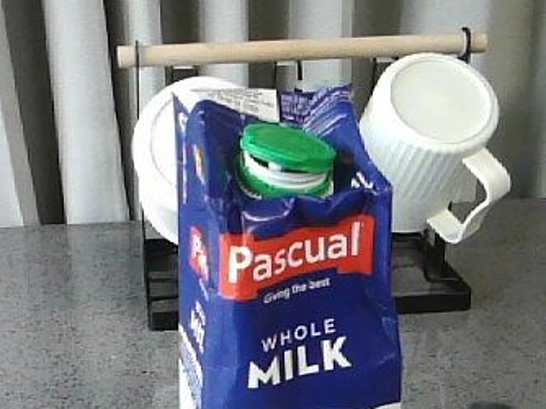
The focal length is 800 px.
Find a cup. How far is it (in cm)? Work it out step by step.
Location: (430, 116)
Edge pixels: (409, 56), (468, 236)
Apparent span = sqrt((468 - 409)^2 + (236 - 56)^2) = 189 px
Real span ≈ 11.8 cm
Distance = focal length * real span / apparent span = 800 * 11.8 / 189 = 49.9 cm
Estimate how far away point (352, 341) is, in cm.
25.7
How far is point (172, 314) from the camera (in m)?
0.538
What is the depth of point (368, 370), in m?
0.260
